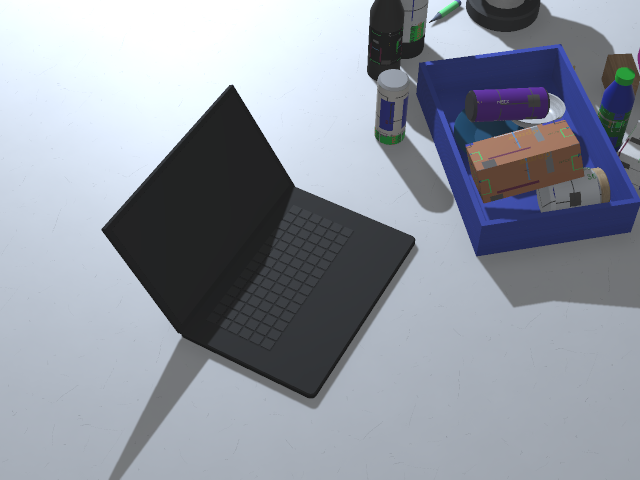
The range from the camera to the can located at 507,104 is 1.87 m.
In this image, the depth of the point at 192,247 is roughly 1.69 m.
In the real scene, the point at 196,310 and the bottle located at 617,106 are separated by 0.76 m, point to point.
